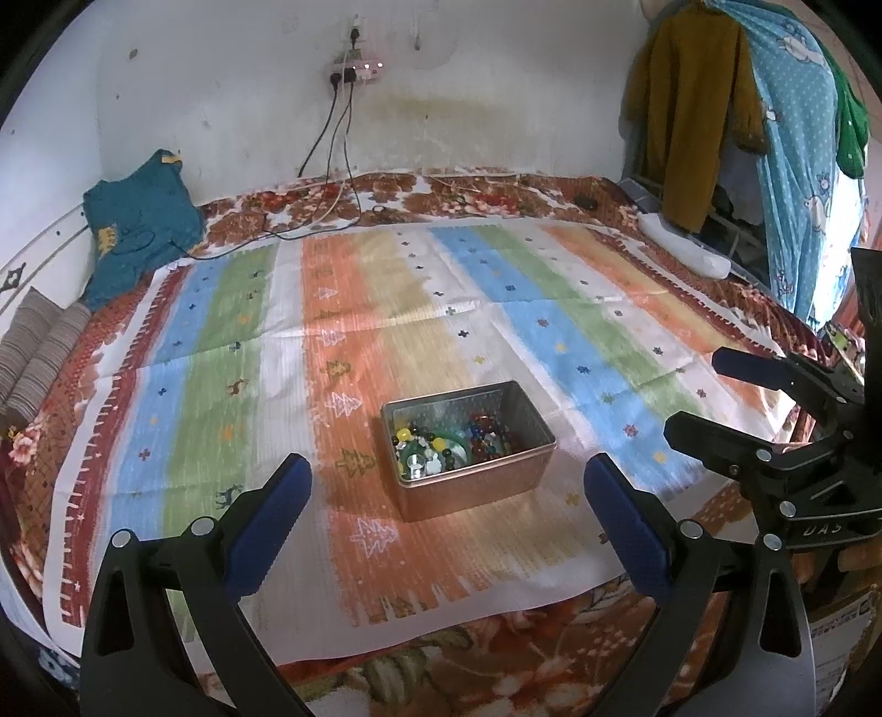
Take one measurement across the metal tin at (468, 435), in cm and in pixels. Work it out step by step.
Physical span ≈ 11.4 cm
Opposite edges: (460, 390), (481, 504)
Span in pixels = √((481 - 460)² + (504 - 390)²) = 116 px
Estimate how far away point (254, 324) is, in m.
0.481
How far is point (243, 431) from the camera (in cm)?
33.2
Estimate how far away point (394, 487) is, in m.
0.312
